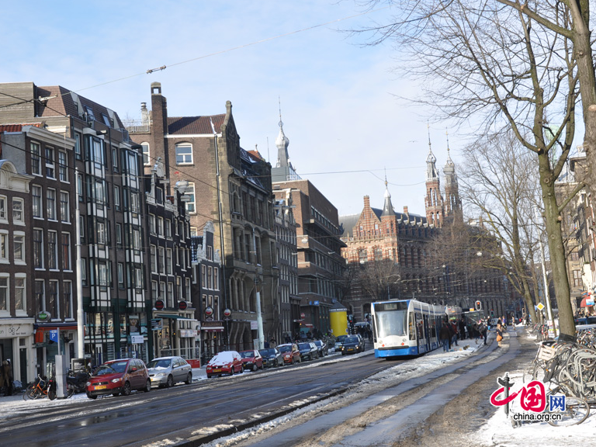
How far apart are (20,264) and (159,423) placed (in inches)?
1125

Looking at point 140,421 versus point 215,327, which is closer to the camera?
point 140,421

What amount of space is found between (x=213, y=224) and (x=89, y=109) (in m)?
18.7

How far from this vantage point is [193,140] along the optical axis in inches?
2970

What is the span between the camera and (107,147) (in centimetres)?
5340

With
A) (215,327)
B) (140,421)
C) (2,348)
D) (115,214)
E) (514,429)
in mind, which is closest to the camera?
(514,429)

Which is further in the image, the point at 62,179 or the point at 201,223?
the point at 201,223

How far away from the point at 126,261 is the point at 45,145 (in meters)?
10.5

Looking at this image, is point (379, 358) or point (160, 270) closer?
point (379, 358)

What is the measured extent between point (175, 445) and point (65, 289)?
3630cm

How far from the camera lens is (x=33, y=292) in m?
43.8

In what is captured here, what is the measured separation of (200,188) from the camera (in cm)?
7474

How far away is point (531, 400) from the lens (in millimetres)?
11542

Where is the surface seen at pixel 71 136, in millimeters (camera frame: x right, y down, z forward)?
(-13755, -5243, 49200)

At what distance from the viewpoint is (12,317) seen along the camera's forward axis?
41952 millimetres

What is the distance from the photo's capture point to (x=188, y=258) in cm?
6396

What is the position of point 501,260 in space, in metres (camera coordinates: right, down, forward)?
(12.63, 2.29, 50.02)

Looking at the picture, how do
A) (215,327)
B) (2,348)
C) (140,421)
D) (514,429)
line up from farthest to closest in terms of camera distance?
(215,327) > (2,348) > (140,421) > (514,429)

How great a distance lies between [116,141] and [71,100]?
4.03m

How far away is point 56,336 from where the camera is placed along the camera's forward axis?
42144mm

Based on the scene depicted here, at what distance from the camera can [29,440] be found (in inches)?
605

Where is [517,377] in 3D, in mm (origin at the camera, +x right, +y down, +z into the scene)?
(5902, 4147, 21704)

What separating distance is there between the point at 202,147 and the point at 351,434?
6352 cm
